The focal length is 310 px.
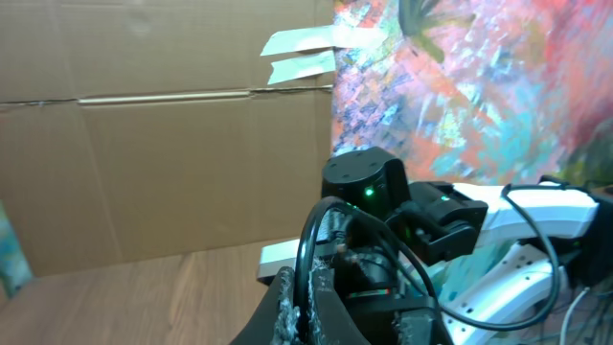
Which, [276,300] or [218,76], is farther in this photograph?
[218,76]

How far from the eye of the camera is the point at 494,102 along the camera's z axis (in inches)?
37.38

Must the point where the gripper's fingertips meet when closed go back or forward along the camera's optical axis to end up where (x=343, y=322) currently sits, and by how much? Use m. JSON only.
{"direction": "back", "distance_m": 0.034}

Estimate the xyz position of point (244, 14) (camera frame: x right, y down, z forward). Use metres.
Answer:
(-0.140, -0.352, 0.690)

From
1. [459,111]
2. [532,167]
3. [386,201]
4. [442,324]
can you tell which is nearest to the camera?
[442,324]

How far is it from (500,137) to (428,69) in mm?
367

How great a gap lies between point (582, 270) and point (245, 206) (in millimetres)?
703

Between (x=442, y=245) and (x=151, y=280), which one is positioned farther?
(x=151, y=280)

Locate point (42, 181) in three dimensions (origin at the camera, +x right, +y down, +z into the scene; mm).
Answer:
(-619, 20, 720)

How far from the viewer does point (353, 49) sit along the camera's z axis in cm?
78.9

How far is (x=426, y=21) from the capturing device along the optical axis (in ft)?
2.646

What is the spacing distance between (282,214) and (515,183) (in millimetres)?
841

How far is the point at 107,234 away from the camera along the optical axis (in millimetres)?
801

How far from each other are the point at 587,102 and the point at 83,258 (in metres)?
1.607

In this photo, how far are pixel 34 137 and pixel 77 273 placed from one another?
361mm

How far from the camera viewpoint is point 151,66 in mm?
684

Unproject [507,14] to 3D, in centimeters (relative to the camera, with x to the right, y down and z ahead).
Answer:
(55.4, -43.9, 85.6)

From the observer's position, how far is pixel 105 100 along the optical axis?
0.687m

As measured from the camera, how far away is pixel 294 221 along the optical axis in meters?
0.918

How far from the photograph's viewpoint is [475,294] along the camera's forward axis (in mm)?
417

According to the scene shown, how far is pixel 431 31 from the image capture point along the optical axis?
0.820 metres

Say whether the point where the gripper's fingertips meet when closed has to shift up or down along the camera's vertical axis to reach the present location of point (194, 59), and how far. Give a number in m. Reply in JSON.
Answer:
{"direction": "up", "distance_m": 0.288}

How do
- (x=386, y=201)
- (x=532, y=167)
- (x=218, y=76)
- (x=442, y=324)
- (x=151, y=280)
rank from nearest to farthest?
(x=442, y=324) → (x=386, y=201) → (x=218, y=76) → (x=151, y=280) → (x=532, y=167)

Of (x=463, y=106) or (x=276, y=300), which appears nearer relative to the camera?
(x=276, y=300)

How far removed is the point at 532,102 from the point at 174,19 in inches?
41.52

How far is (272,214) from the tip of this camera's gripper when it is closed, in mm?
808

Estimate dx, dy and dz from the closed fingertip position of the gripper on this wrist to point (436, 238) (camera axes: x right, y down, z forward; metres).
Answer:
(0.120, 0.027, 0.193)
